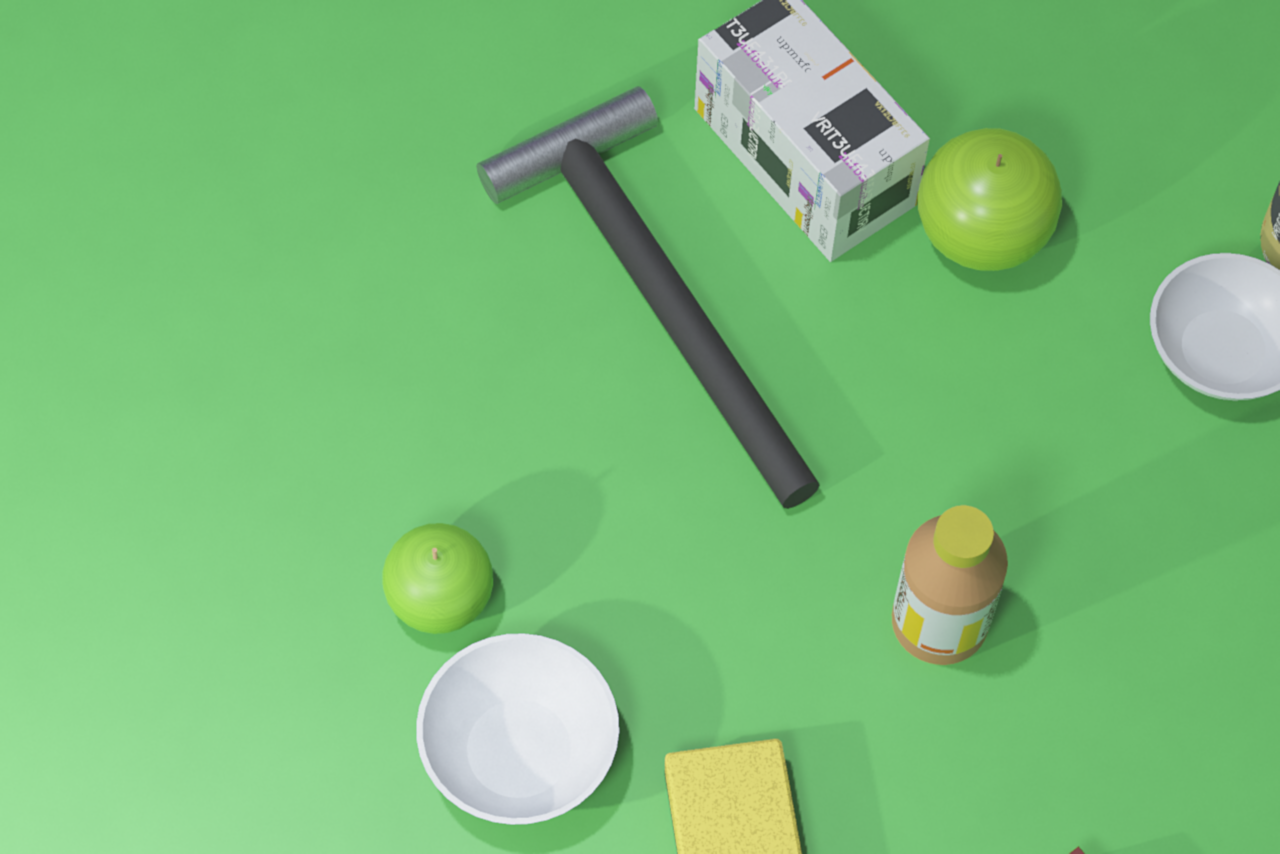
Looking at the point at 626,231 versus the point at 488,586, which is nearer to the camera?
the point at 488,586

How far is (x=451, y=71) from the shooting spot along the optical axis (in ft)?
5.90

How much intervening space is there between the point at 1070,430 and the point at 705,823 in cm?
32.8

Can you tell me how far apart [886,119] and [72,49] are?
504 mm

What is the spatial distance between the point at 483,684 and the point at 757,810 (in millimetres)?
167

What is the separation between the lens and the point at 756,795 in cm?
156.5

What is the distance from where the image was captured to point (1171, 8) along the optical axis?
1.83 metres

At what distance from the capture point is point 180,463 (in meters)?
1.68

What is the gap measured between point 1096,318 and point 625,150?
299mm

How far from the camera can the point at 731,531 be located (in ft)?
5.46

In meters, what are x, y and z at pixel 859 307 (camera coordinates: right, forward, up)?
(0.129, 1.729, 0.070)

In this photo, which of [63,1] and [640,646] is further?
[63,1]

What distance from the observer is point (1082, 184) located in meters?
1.77

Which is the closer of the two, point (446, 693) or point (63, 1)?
point (446, 693)

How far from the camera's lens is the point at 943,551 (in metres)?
1.53

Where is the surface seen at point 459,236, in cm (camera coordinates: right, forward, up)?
(-10.7, 174.6, 11.3)

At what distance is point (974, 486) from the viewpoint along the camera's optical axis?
5.505ft
